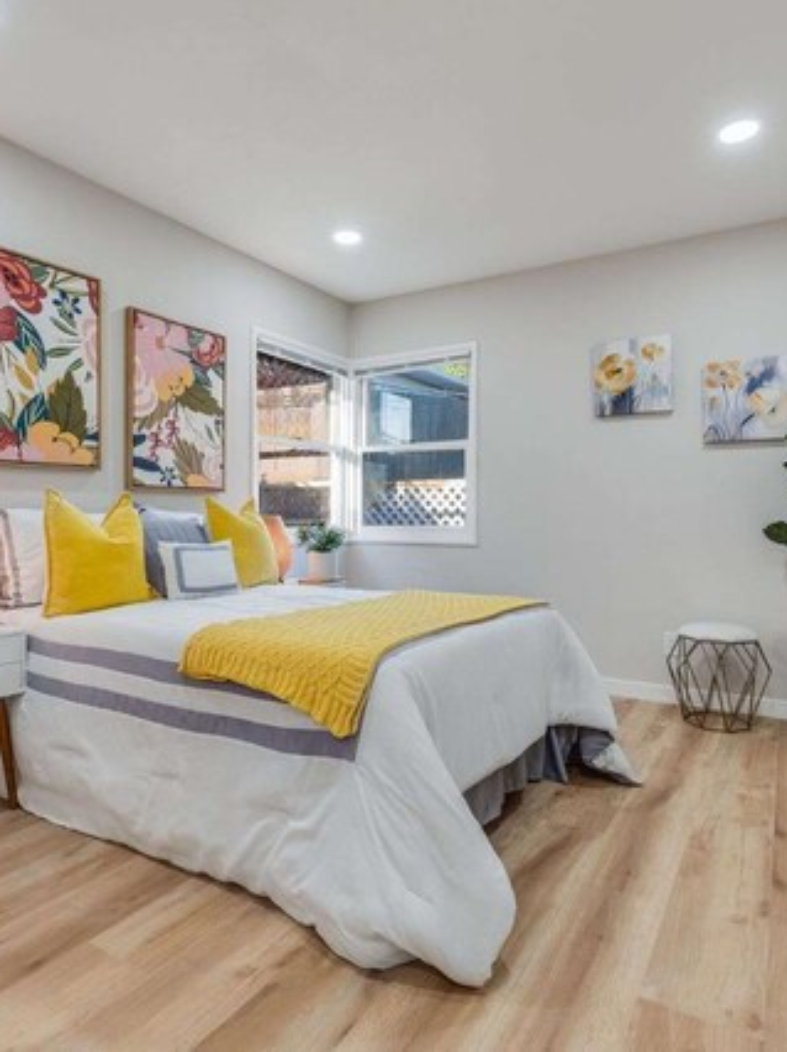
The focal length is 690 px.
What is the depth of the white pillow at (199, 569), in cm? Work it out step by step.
Edge pixels: (162, 568), (236, 568)
Actual size ≈ 31.8 cm
Apparent size = 236 - 162 = 74 px
Distance = focal length × actual size / apparent size = 690 × 31.8 / 74 = 296.5 cm
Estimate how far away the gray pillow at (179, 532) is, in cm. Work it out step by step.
Edge pixels: (162, 509), (162, 596)
Actual size ≈ 39.3 cm
Apparent size = 596 - 509 = 87 px
Distance = focal length × actual size / apparent size = 690 × 39.3 / 87 = 311.7 cm
